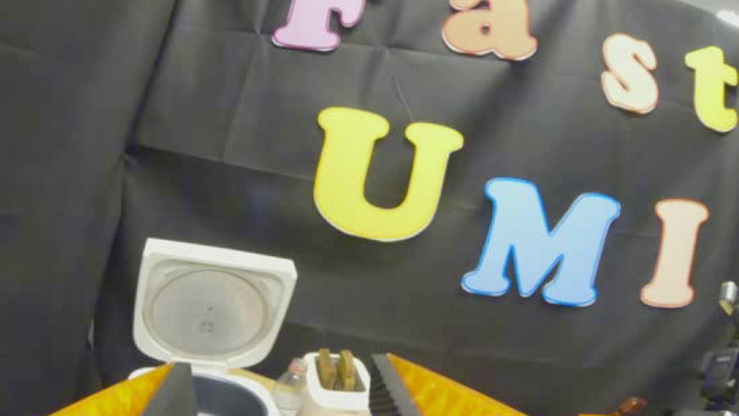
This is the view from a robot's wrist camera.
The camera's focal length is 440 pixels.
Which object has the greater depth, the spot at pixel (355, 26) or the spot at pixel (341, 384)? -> The spot at pixel (355, 26)
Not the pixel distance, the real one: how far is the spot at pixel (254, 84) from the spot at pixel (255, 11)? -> About 28.2 cm
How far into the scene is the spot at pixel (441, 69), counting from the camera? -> About 107.1 cm
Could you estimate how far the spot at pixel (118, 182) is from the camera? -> About 105.7 cm
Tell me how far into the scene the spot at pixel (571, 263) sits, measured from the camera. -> About 100.1 cm
